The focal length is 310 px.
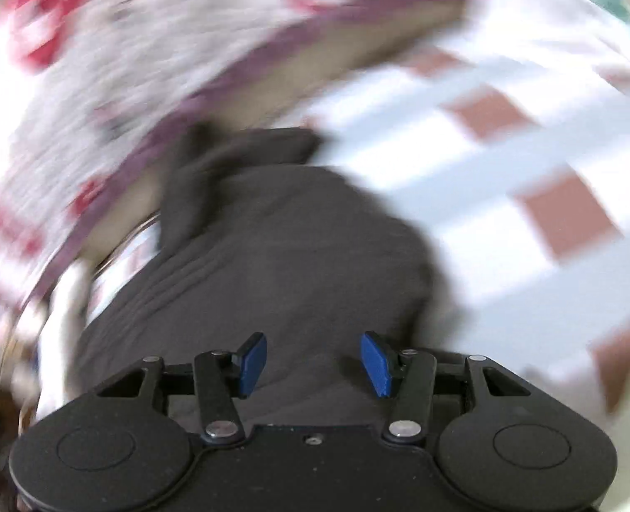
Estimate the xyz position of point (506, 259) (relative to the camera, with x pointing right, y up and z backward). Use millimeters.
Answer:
(117, -1, -163)

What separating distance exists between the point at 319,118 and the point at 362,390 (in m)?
0.298

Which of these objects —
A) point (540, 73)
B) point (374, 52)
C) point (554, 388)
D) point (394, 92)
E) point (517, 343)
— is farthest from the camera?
point (374, 52)

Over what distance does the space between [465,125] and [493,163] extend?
0.160ft

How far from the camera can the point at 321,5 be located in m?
0.307

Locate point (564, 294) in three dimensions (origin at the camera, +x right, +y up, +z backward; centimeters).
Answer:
(14.0, -1.9, -13.1)

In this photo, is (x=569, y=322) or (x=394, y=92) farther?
(x=394, y=92)

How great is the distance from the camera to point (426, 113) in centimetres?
24.7

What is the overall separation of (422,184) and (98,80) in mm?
482

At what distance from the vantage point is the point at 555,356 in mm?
122

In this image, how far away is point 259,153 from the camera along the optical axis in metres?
0.308

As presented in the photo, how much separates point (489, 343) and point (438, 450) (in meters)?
0.130

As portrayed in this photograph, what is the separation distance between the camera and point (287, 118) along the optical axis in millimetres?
383

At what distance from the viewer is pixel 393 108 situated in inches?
10.79

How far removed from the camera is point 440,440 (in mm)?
49

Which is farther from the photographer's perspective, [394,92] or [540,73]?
[394,92]

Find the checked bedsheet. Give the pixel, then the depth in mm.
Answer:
[521, 156], 179 mm

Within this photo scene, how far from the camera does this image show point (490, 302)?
0.160 meters
